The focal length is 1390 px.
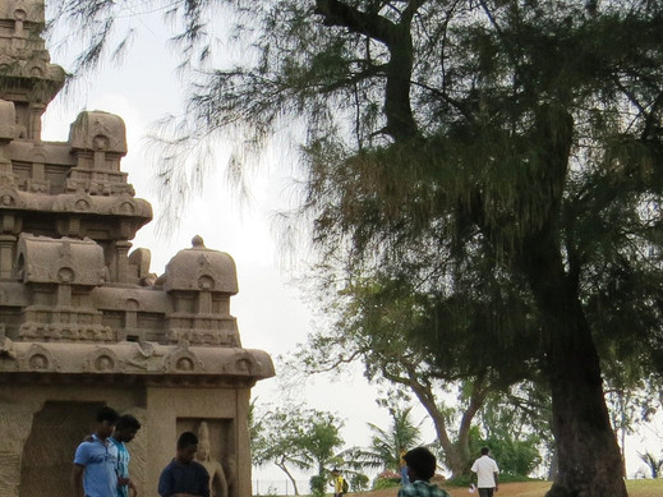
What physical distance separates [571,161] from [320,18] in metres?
2.11

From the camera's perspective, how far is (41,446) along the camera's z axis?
16.4 m

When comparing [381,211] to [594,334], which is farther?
[594,334]

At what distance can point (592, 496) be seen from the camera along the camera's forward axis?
1029cm

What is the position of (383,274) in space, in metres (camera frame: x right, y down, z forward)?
(0.39, 0.19, 10.57)

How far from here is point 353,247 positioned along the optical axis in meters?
10.1

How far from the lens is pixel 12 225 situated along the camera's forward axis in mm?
17980

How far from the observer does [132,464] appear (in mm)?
15977

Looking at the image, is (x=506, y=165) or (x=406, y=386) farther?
(x=406, y=386)

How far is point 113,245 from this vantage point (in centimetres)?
1857

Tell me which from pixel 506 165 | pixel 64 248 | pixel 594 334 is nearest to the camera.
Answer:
pixel 506 165

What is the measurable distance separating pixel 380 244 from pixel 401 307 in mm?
1080

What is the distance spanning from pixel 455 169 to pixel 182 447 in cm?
260

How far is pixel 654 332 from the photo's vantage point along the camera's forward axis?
11.5 m

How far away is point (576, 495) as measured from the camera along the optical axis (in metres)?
10.3

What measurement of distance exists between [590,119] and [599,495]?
8.97 feet

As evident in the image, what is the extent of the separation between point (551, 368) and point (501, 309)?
57 cm

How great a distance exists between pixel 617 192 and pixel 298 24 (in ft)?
8.40

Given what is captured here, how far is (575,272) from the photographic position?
10.2 meters

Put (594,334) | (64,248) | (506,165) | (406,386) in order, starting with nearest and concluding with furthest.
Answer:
(506,165)
(594,334)
(64,248)
(406,386)

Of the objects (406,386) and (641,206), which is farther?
(406,386)

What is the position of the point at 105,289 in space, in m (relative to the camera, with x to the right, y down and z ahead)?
(-2.80, 0.51, 17.15)

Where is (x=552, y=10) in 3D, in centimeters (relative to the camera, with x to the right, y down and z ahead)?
(160, -173, 1032)
